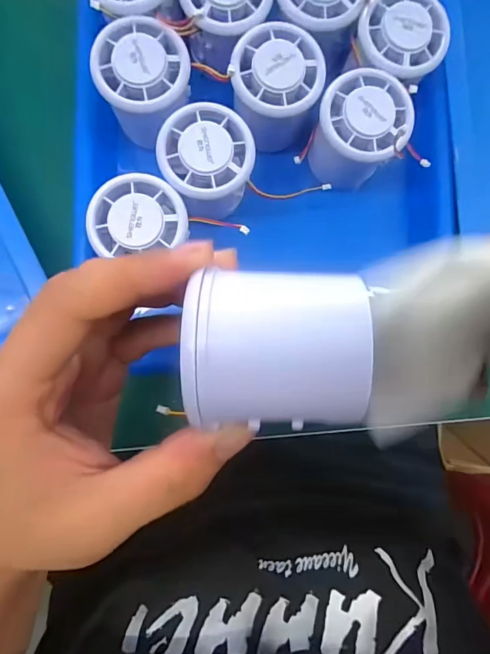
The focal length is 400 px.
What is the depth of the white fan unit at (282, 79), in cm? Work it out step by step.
Endpoints: (275, 21), (275, 152)
Real span: about 8.5 cm
Apparent span = 152 - 21 = 131 px
Depth = focal length * real span / apparent span = 400 * 8.5 / 131 = 26.0 cm
